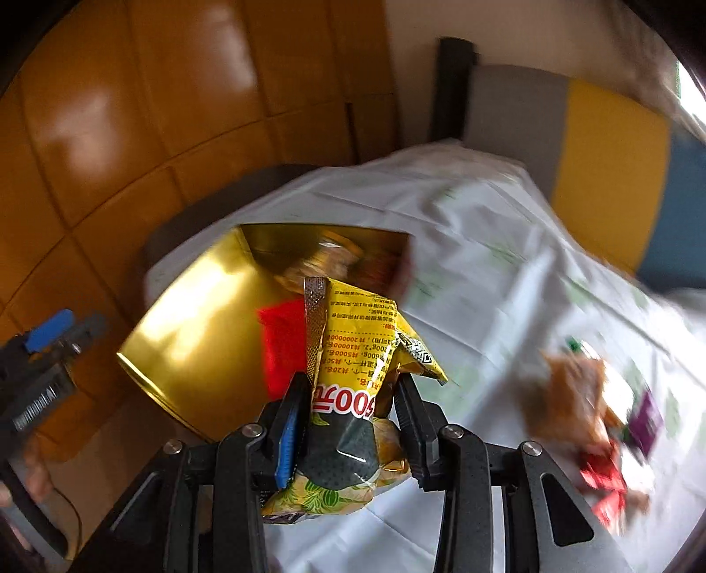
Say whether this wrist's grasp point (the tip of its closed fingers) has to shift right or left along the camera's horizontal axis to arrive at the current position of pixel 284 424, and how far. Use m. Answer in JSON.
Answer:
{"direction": "left", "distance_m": 0.022}

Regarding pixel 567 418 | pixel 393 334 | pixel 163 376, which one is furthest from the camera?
pixel 163 376

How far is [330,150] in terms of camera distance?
102.3 centimetres

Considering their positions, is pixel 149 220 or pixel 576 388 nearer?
pixel 576 388

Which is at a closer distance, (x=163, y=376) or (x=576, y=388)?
(x=576, y=388)

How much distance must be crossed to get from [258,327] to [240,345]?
0.029 metres

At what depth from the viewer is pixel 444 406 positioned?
0.204 m

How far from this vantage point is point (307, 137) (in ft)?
2.999

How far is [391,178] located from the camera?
1.764 ft

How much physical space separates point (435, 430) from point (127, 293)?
3.227 feet

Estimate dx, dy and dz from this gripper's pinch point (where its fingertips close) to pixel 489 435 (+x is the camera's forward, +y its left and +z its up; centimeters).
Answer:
(4.9, -10.8, -6.5)

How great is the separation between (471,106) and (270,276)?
3.080ft

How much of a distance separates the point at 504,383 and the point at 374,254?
8.06 inches

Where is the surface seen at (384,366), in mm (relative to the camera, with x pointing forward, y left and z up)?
(97, -12, -21)

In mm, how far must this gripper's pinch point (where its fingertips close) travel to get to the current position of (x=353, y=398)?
39

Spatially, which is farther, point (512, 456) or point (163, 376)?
point (163, 376)

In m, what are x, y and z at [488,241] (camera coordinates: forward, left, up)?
(0.340, -0.194, 0.095)

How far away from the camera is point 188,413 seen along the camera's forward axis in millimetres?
229

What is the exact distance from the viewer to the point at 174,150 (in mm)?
596

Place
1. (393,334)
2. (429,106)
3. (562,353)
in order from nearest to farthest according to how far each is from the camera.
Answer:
(393,334) → (562,353) → (429,106)

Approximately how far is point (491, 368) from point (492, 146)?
87.2 cm

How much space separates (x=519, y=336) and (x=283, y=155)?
38.93 inches

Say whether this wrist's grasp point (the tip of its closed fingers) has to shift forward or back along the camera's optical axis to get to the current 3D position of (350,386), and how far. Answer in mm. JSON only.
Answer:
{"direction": "back", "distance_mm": 37}

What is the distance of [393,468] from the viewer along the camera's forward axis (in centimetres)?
8.7

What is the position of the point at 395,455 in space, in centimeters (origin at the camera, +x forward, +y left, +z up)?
(8.9, -1.6, -5.4)

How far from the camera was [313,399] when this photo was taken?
0.092m

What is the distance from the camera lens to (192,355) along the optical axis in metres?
0.280
